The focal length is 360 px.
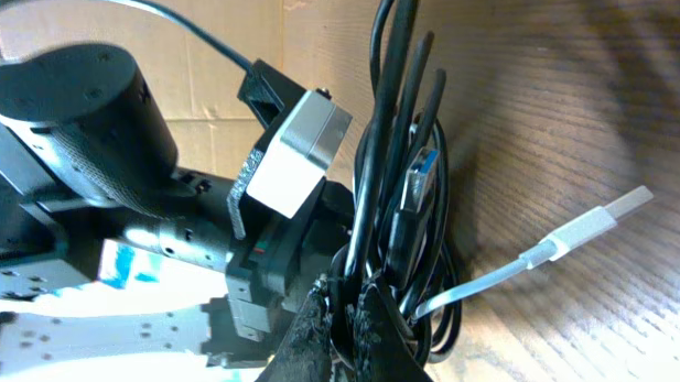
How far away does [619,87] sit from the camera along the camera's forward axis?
0.11 meters

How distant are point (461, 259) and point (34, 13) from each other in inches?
37.38

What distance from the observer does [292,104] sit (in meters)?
0.15

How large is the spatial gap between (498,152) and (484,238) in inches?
1.73

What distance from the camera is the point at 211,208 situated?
19.6cm

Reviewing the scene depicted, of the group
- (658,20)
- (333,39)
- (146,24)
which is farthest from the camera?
(146,24)

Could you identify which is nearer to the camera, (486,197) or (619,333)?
(619,333)

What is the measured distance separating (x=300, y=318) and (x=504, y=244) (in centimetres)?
12.7

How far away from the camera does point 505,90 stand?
0.531ft

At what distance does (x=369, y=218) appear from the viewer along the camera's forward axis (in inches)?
3.55

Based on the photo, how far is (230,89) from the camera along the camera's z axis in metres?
0.87

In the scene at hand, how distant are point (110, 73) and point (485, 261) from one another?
19.9 cm

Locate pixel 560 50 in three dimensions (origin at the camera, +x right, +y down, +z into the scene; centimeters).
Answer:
(8.2, -5.3, 13.3)

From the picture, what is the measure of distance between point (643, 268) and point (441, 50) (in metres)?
0.15

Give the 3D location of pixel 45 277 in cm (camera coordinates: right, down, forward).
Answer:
(-16.1, 4.8, 19.1)

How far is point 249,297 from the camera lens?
168 mm

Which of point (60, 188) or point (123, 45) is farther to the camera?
point (123, 45)

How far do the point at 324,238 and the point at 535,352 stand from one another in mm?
106

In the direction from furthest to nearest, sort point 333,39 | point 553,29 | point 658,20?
point 333,39 > point 553,29 > point 658,20

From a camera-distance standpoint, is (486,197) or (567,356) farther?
(486,197)

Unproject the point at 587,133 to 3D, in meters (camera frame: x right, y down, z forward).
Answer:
(0.086, -0.020, 0.125)

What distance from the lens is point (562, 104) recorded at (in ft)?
0.44

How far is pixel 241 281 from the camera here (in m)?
0.16
